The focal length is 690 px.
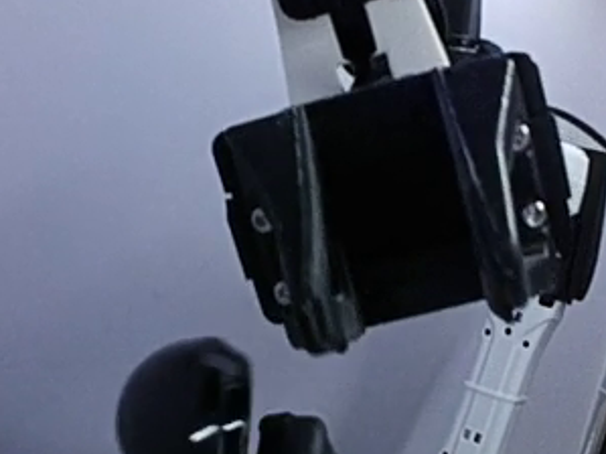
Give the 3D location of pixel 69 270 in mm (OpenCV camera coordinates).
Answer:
(-255, 48, 729)

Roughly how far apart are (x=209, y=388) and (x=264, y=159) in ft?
0.325

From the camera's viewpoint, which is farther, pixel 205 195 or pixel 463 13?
pixel 205 195

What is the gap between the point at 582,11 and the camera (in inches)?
28.37

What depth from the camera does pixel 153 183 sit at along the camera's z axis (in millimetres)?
722

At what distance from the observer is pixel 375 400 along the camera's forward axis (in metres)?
0.769

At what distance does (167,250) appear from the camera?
2.402ft

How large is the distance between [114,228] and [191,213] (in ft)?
0.282

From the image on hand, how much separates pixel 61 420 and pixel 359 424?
13.58 inches

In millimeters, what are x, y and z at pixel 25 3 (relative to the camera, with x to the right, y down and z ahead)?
(-304, -245, 689)

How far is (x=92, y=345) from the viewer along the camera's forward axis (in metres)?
0.740

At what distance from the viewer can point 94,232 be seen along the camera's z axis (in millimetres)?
725

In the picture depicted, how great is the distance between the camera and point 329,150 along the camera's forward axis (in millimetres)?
189

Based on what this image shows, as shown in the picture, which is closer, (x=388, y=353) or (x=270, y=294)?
(x=270, y=294)

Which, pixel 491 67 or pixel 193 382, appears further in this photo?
pixel 491 67

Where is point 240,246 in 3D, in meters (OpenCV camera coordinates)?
(-0.019, 0.006, 0.208)

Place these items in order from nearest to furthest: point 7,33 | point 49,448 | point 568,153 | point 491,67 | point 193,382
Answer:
point 193,382 → point 491,67 → point 568,153 → point 7,33 → point 49,448

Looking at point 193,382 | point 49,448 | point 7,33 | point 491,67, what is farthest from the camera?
point 49,448

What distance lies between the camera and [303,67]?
7.86 inches

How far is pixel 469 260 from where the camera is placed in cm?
19.0

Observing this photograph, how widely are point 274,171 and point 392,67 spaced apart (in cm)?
5.6

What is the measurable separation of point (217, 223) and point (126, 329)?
0.156 m

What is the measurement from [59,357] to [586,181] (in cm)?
57.7
